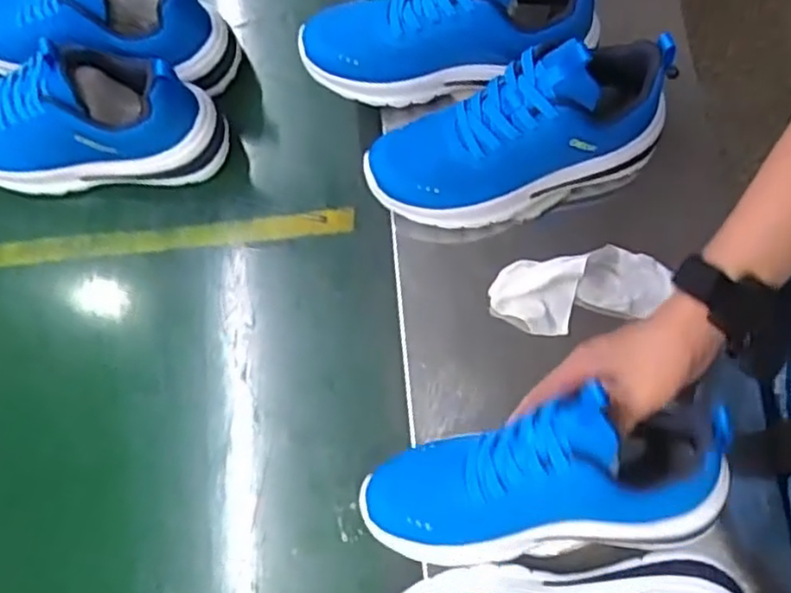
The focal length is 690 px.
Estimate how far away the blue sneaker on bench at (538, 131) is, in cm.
50.6
